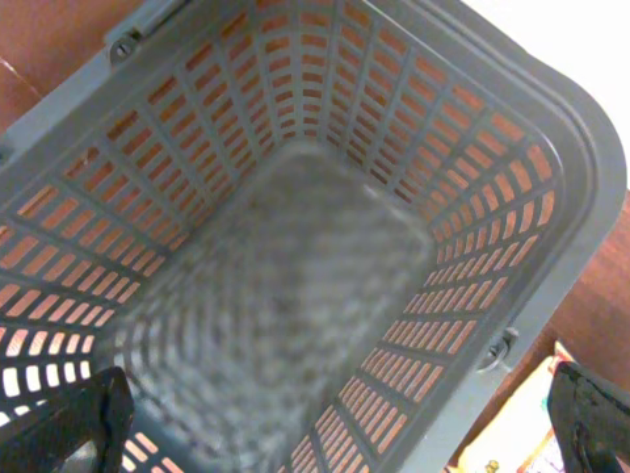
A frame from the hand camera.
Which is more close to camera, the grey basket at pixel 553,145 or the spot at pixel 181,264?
grey basket at pixel 553,145

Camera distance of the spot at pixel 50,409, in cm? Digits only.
7.4

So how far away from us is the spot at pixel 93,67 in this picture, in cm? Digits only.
24.7

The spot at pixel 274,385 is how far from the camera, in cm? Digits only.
44.9

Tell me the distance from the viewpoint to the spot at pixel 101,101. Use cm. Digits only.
25.2

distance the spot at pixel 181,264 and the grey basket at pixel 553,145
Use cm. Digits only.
38.0

